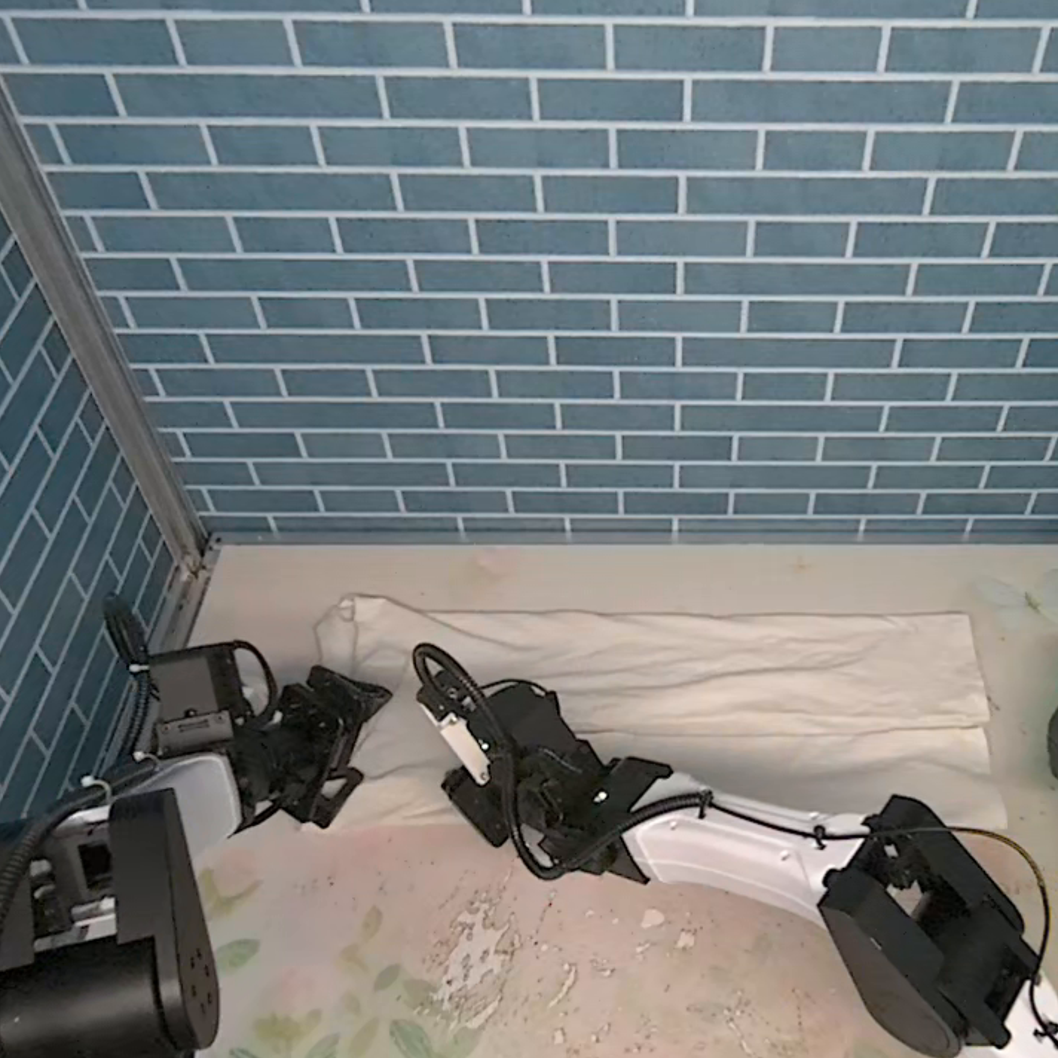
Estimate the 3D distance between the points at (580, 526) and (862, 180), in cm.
49.6
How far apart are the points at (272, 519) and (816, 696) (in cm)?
66.0
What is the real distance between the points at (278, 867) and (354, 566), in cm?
37.6
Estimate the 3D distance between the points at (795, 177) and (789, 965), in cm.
67.4
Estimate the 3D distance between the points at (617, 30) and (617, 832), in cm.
61.5
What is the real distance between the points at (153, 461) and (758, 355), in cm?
64.7
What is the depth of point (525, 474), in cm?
121.1
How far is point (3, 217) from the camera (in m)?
0.932
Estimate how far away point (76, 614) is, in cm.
105.1
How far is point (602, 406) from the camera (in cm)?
113.3
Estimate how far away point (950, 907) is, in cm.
65.2
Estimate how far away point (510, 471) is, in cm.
120.0
